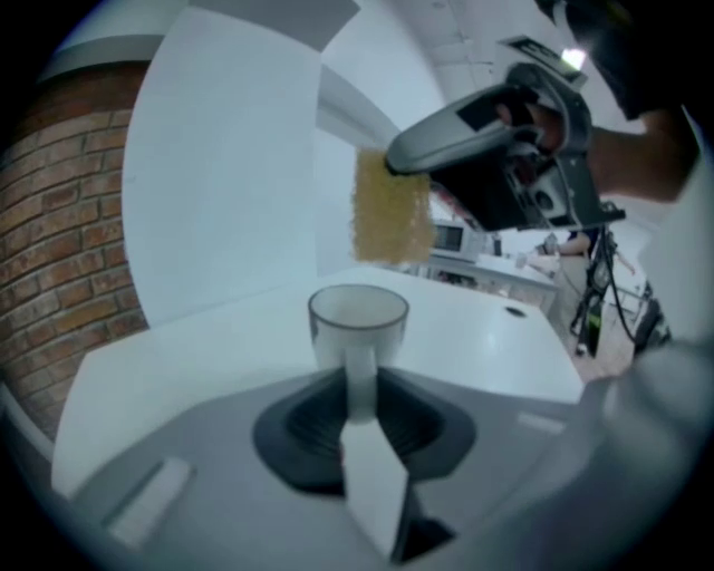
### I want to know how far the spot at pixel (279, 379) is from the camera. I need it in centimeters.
around 15.9 cm

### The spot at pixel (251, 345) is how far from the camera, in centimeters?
around 20.3 cm

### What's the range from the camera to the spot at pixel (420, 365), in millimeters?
around 187 mm

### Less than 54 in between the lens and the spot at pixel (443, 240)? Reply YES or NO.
YES

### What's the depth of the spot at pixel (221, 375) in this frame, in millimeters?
around 148 mm

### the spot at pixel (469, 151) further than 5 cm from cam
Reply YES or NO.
YES

